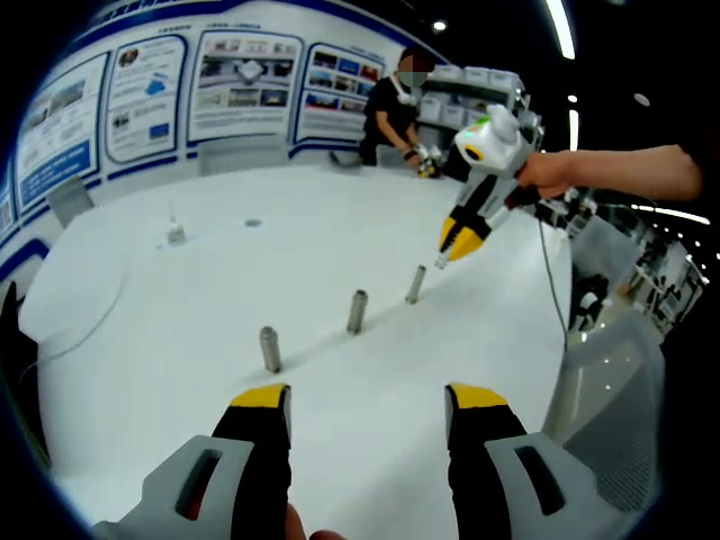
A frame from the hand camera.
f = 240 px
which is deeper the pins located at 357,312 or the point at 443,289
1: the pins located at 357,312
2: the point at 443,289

2

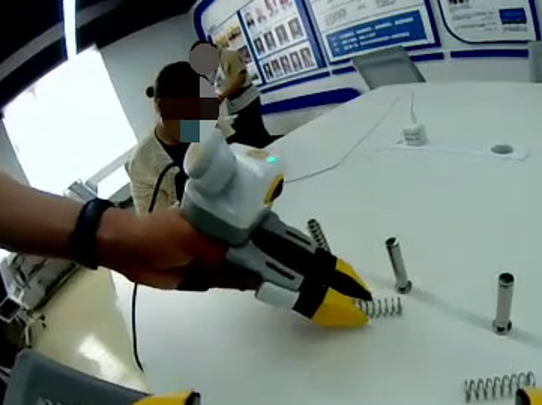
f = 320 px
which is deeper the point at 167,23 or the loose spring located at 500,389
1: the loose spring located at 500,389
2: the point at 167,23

2

